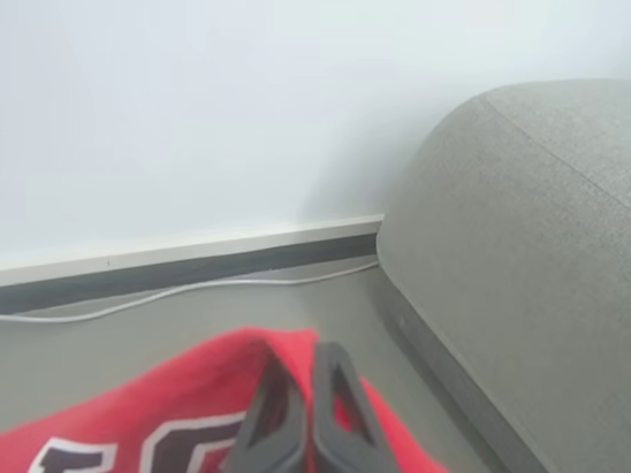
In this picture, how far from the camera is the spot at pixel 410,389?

I'd estimate 0.698 m.

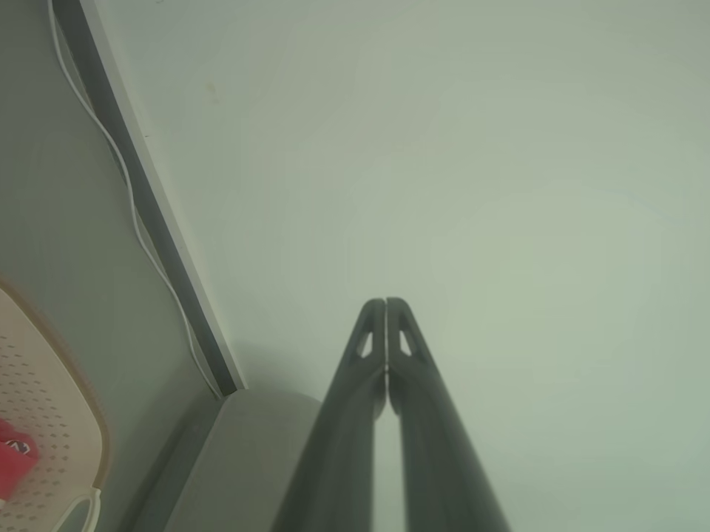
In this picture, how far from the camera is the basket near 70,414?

I'd estimate 0.419 m.

